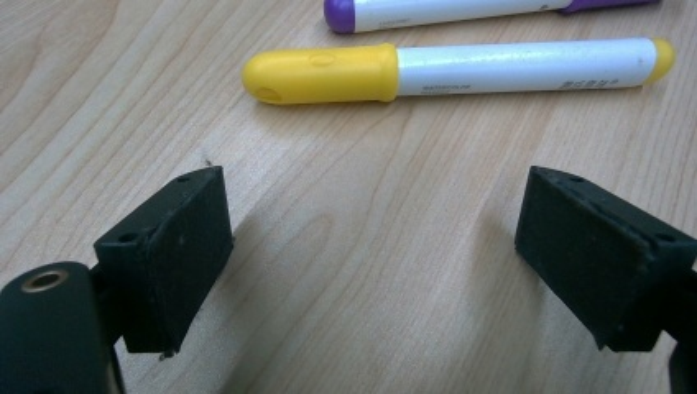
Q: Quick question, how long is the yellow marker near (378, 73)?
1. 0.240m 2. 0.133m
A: 2
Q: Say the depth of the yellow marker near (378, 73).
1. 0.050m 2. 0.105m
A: 2
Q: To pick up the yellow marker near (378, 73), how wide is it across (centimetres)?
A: 1.4cm
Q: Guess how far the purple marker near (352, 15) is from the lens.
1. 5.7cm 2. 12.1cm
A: 2
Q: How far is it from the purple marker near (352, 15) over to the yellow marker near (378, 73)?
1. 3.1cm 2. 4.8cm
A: 1
